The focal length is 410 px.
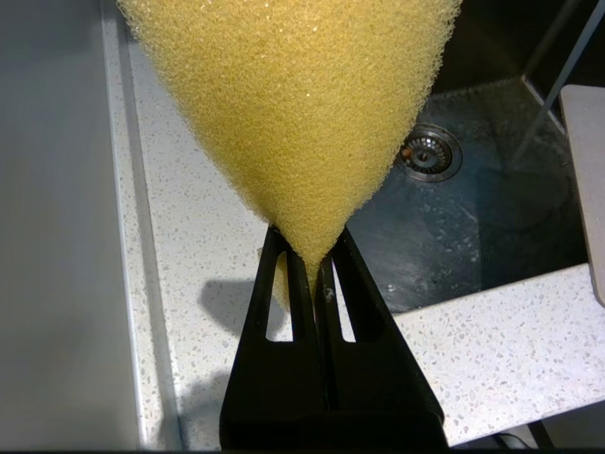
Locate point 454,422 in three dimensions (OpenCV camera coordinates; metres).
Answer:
(0.109, 0.141, 0.300)

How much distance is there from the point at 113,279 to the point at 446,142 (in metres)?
0.593

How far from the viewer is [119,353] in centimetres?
25.4

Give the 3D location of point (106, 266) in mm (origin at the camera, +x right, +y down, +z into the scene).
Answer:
(-135, 27, 271)

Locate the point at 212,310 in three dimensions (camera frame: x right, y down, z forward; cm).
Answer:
(-7.4, 6.9, 33.0)

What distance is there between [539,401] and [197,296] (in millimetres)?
273

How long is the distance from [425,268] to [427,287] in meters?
0.028

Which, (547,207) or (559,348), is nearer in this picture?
(559,348)

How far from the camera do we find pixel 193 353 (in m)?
0.314

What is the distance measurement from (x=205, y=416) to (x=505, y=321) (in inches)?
9.66

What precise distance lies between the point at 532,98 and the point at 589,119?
1.157 ft

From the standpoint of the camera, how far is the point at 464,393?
1.017 ft

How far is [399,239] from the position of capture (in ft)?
2.003

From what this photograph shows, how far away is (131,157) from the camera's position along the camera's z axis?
351 millimetres

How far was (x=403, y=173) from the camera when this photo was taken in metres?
0.670

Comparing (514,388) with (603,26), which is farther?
(603,26)

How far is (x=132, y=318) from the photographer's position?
28.3 cm

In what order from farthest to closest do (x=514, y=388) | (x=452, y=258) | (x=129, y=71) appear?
(x=452, y=258)
(x=129, y=71)
(x=514, y=388)

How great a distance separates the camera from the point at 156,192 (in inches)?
14.94

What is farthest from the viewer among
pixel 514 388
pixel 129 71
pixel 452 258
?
pixel 452 258

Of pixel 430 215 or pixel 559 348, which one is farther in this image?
pixel 430 215

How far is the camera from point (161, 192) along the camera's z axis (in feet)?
1.246

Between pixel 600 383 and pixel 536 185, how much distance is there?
41.7 centimetres
